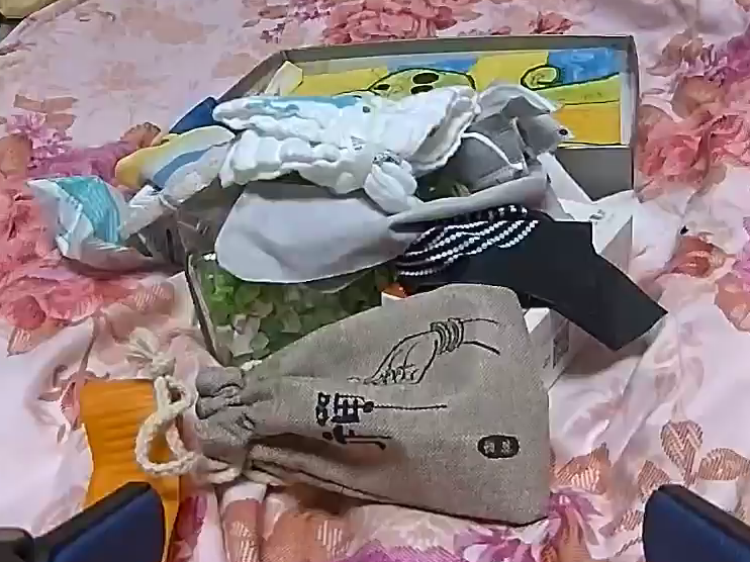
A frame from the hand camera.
**pos of the dark striped sock relative to cam, x right, y down, z forward, in centimeters**
4.1, -3.0, 32.9

